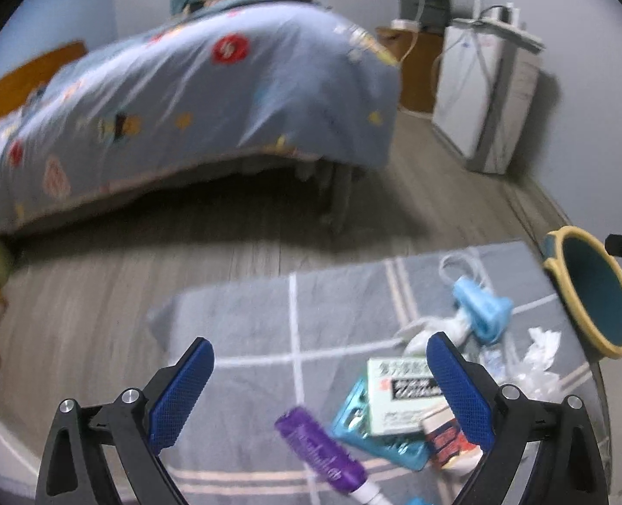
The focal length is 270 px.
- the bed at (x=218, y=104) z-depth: 47 cm
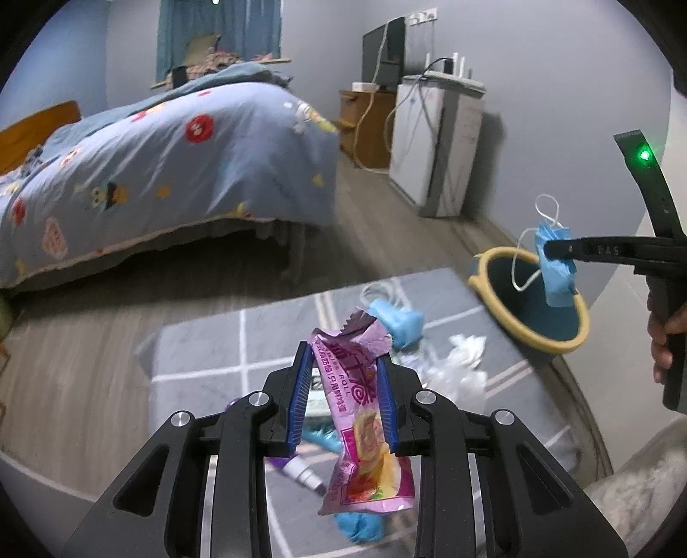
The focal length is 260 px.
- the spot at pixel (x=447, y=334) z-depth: 36 cm
